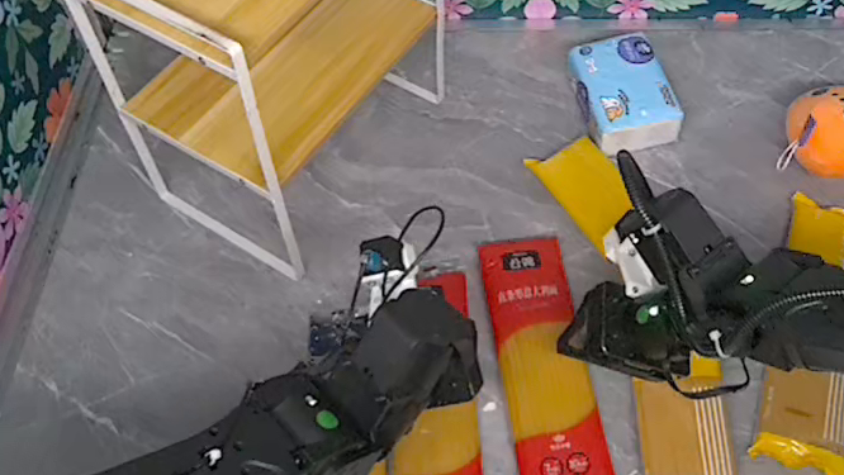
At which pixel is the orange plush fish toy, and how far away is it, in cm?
(839, 129), 101.8 cm
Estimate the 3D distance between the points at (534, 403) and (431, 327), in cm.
28.4
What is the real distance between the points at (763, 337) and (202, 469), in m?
0.382
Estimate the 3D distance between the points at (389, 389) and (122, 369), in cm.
42.1
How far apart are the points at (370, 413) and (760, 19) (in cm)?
82.6
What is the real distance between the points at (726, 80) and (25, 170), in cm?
86.9
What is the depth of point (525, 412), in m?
0.885
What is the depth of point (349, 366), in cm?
65.8
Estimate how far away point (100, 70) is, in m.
0.901
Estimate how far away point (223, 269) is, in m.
1.011
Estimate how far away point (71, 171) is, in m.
1.114
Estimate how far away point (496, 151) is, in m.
1.116
